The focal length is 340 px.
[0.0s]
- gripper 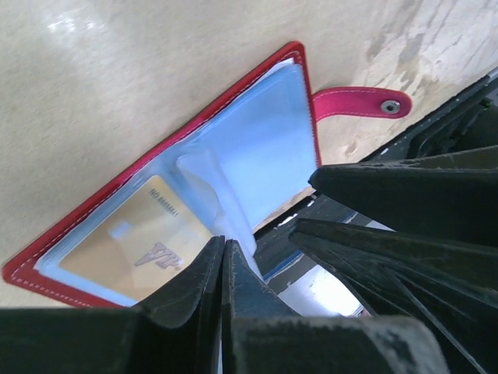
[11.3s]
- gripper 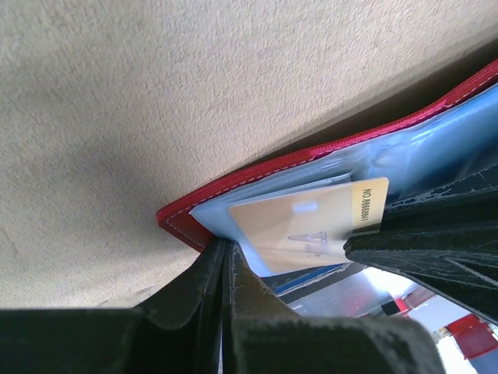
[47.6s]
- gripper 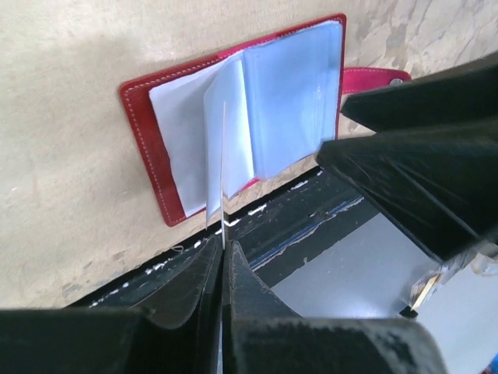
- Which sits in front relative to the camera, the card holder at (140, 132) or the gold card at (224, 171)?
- The card holder
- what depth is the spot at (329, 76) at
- 24.1 cm
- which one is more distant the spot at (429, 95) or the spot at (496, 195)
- The spot at (429, 95)
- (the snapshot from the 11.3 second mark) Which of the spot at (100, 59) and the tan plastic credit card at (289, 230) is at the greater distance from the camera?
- The tan plastic credit card at (289, 230)
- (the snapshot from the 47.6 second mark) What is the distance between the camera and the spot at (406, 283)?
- 63.0 cm
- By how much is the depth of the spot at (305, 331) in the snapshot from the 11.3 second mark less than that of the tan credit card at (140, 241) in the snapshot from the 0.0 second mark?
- 12.4 cm
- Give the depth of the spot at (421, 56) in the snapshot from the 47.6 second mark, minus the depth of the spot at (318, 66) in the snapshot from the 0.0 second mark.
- 13.4 cm
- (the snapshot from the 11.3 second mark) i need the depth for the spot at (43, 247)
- 10.4 cm
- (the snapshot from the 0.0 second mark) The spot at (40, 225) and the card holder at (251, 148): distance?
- 10.0 cm
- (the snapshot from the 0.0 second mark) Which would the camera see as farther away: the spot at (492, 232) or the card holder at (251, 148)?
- The card holder at (251, 148)
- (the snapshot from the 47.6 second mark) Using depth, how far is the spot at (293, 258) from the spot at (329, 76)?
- 18.3 cm
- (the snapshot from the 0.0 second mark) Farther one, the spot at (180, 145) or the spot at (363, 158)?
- The spot at (363, 158)
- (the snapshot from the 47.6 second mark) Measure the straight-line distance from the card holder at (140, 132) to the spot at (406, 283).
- 60.9 cm
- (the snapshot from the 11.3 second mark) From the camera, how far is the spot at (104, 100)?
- 7.2 cm
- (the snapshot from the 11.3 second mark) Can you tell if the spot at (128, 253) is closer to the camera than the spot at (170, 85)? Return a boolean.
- False
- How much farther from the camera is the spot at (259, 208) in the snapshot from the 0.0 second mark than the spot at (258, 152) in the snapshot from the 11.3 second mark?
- 10.6 cm
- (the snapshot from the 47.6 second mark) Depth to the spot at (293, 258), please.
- 34.1 cm
